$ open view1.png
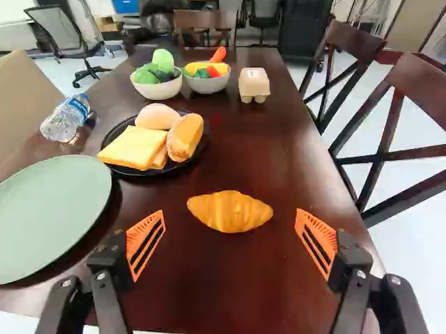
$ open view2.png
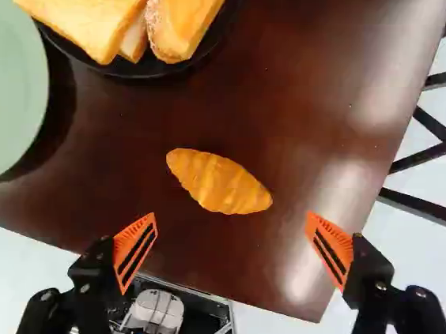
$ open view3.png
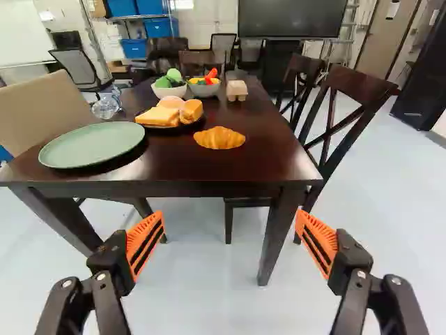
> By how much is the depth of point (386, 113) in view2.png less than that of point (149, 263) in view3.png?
63.4 centimeters.
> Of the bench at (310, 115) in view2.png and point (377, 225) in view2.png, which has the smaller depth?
The bench at (310, 115) in view2.png.
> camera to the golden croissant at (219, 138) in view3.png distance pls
43.8 centimeters.
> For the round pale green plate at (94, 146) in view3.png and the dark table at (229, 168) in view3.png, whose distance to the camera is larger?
The round pale green plate.
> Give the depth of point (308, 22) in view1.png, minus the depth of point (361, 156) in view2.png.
211.5 centimeters.
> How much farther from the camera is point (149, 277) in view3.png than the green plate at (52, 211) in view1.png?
55.2 centimeters.
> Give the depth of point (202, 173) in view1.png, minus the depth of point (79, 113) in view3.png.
-49.8 centimeters.
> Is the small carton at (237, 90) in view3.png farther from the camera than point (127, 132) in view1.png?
Yes.
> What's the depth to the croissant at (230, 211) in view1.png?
25.4 centimeters.
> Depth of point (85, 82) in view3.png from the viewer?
248.1 centimeters.
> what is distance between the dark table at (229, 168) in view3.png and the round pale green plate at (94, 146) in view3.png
38.8 centimeters.
